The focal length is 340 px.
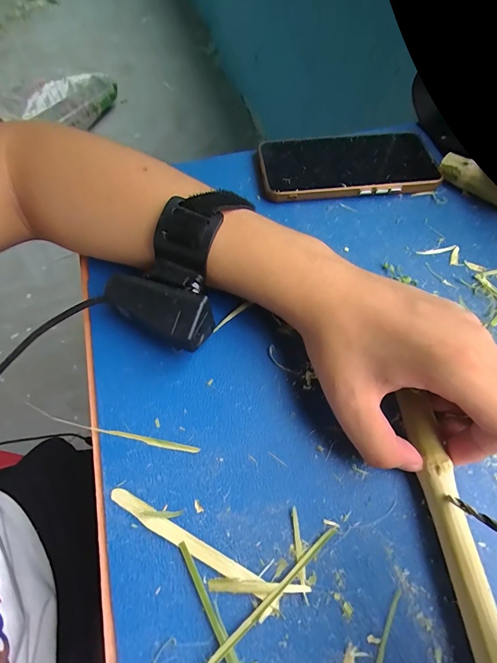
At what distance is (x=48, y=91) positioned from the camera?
1572mm

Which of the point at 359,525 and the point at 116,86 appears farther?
the point at 116,86

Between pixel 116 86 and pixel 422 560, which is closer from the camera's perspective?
pixel 422 560

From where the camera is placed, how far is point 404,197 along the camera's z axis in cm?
31.2

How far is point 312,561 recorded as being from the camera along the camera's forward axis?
18.0 centimetres

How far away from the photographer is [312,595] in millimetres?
173

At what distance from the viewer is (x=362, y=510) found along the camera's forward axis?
19.2cm

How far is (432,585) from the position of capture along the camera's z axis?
0.578 feet

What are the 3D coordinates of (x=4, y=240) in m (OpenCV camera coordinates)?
(-0.179, -0.067, 0.249)

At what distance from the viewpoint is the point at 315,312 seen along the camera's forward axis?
0.653 feet

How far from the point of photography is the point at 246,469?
0.657 feet

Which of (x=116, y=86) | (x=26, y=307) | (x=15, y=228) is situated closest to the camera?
(x=15, y=228)

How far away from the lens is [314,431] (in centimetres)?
21.2

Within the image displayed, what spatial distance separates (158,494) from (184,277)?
0.130m

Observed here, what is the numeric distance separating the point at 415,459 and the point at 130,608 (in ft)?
0.544

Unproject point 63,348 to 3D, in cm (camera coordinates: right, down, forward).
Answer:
(-63.1, 5.8, 115.6)

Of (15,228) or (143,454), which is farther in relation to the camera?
(15,228)

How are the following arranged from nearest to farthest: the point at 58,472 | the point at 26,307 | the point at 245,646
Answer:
the point at 245,646
the point at 58,472
the point at 26,307

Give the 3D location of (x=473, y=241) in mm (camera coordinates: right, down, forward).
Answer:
(191, -77, 289)

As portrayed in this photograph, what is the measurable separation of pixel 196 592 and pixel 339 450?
107 mm

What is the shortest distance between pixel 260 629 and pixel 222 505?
58 millimetres

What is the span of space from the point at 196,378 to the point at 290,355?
65 mm
